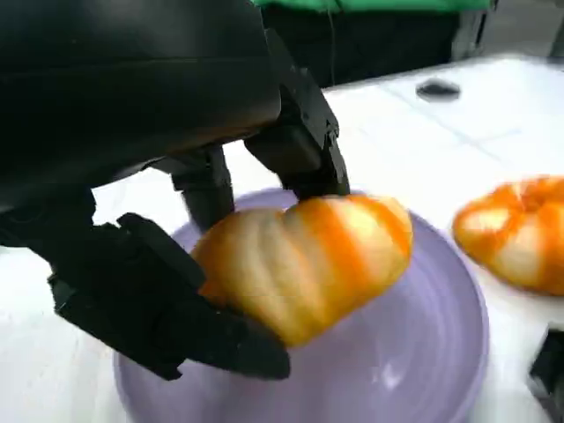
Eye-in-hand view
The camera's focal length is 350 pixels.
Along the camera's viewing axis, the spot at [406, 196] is 30.0 cm out.
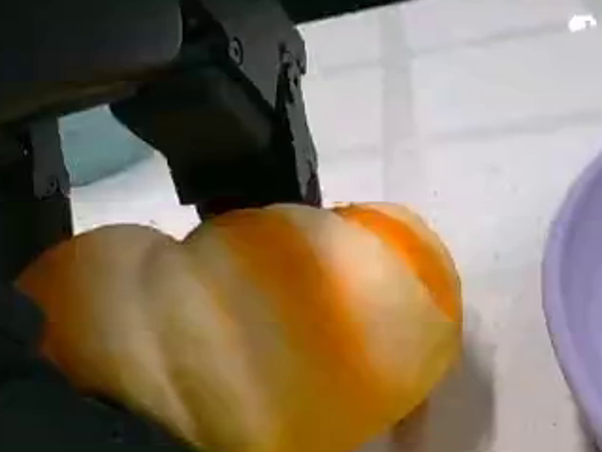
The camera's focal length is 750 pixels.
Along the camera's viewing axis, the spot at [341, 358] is 12.7 cm out.
